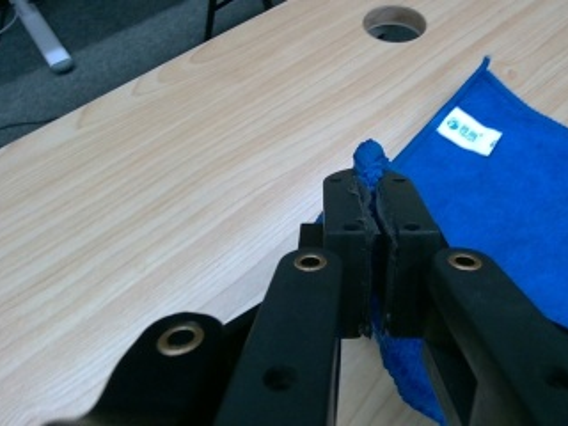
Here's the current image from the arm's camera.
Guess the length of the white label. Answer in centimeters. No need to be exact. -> 3 cm.
